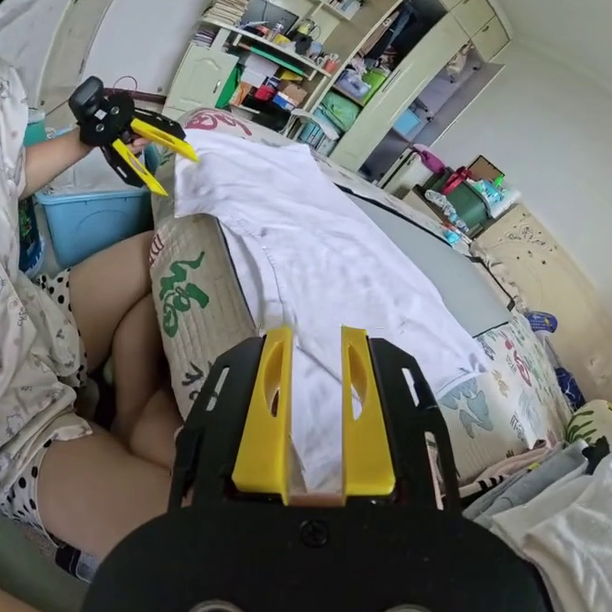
In three-dimensional space, how far apart are the surface at (397, 137) and the surface at (442, 206)? Roughly is fine. Reply in plain English.
Answer: Straight line: 1.5 meters.
In three-dimensional space, how far apart are the surface at (491, 235) and the surface at (520, 245)? Roughly is fine. Reply in plain English.
Answer: Straight line: 0.3 meters.
In three-dimensional space, how far apart are the surface at (492, 210) and the surface at (471, 320)? Roughly is fine. Reply in plain English.
Answer: Straight line: 2.3 meters.
The surface at (397, 137) further away than the surface at (321, 114)?
Answer: Yes
